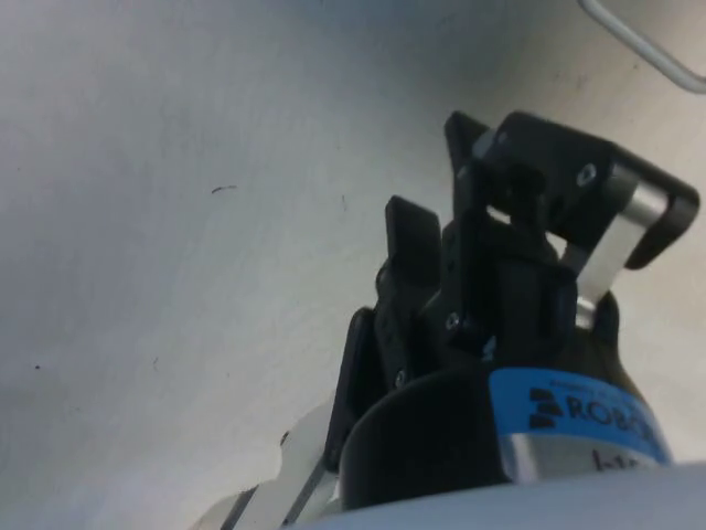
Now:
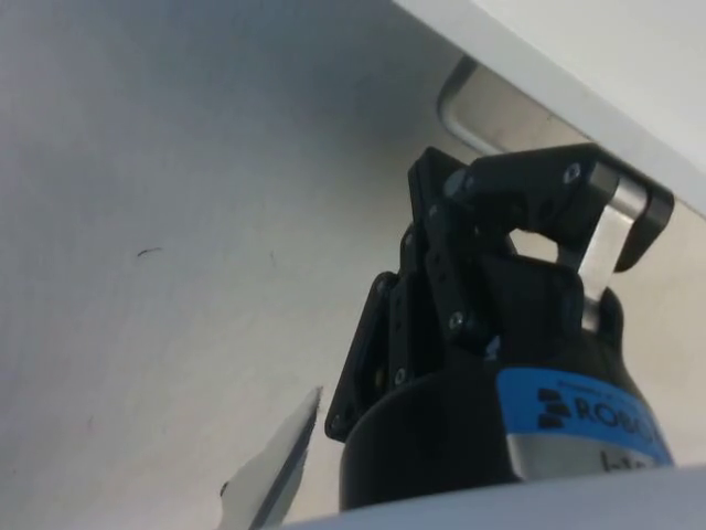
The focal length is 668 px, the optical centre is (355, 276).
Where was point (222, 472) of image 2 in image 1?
[282, 421]
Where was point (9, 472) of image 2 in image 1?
[73, 408]
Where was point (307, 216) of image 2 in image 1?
[382, 160]
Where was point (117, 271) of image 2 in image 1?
[191, 207]
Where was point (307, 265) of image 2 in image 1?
[379, 211]
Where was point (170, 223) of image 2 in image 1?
[245, 160]
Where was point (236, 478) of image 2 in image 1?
[296, 429]
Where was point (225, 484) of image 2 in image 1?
[286, 433]
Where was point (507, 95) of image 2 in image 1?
[594, 40]
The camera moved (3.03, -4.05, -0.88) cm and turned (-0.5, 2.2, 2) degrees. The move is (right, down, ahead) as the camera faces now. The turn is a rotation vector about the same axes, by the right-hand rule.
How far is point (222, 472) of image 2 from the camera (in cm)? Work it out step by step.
In image 1: (282, 421)
Lens distortion: small
With the camera's turn undone = (282, 421) rotated by (0.5, -2.2, -2) degrees = (261, 419)
Parallax in y = 419 - 472 = -53 px
Pixels from centre = 419 - 276 = 143 px
Depth = (focal length * move down - pixels from centre * move ahead) / parallax = (668 * (-4.05) - 143 * (-0.88)) / (-53) = (-2705.4 - (-125.84)) / (-53) = -2579.56 / (-53) = 48.7 cm
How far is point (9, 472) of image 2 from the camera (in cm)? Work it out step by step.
In image 1: (73, 408)
Lens distortion: small
With the camera's turn undone = (73, 408) rotated by (0.5, -2.2, -2) degrees = (48, 415)
Parallax in y = 415 - 472 = -57 px
Pixels from centre = 415 - 276 = 139 px
Depth = (focal length * move down - pixels from centre * move ahead) / parallax = (668 * (-4.05) - 139 * (-0.88)) / (-57) = (-2705.4 - (-122.32)) / (-57) = -2583.08 / (-57) = 45.3 cm
